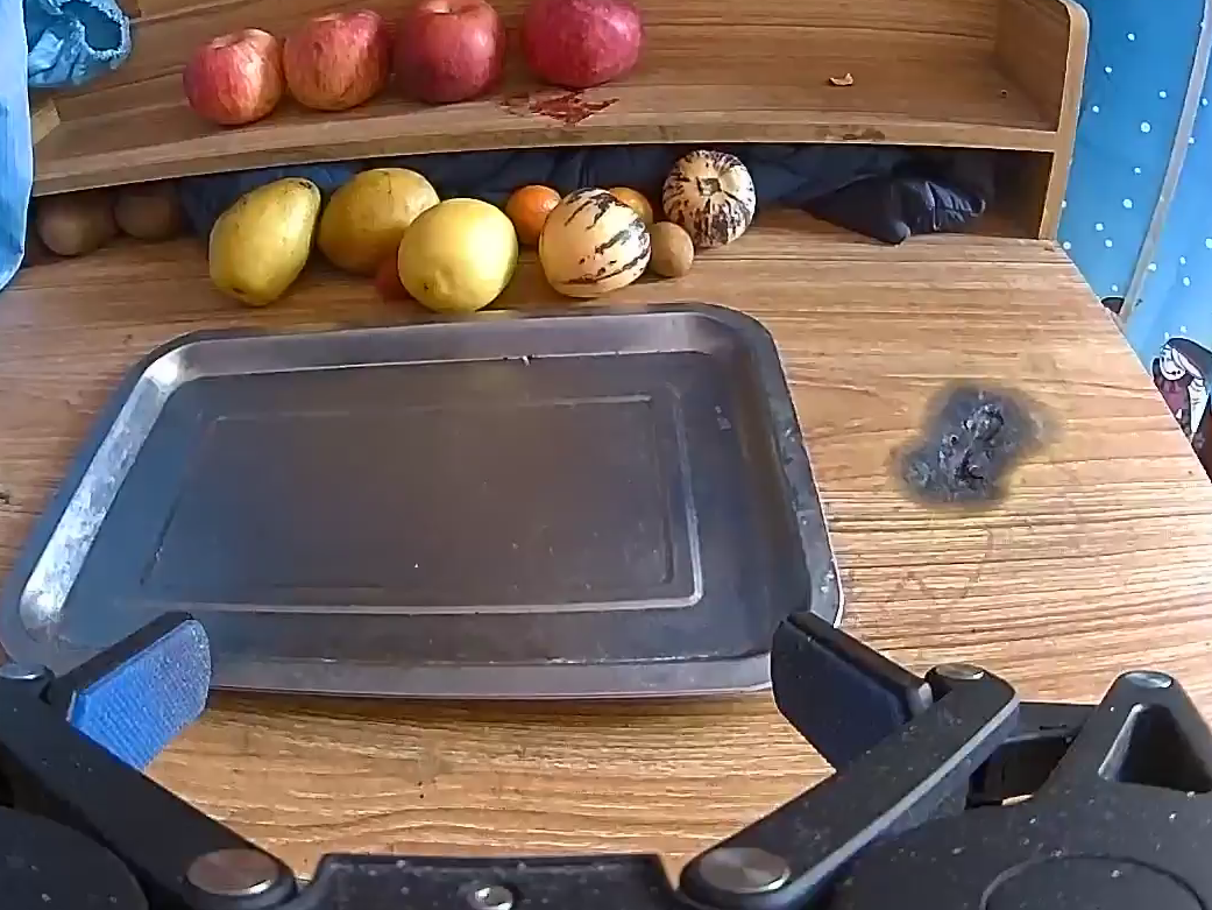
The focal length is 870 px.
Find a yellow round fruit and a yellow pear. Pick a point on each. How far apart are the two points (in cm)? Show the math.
Yellow round fruit: at (458, 255), depth ≈ 40.1 cm
Yellow pear: at (262, 240), depth ≈ 43.6 cm
Difference in the image plane ≈ 10.4 cm
Depth difference = 43.6 − 40.1 = 3.5 cm
Distance = √(difference in the image plane² + depth difference²) = √(10.4² + 3.5²) = 11.0 cm
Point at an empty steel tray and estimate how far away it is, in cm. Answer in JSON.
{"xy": [72, 527], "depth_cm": 33.1}
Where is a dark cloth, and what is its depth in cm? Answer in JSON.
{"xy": [877, 196], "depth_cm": 43.2}
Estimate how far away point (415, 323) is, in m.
0.401
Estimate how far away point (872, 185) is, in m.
0.435
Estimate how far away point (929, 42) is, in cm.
45.7
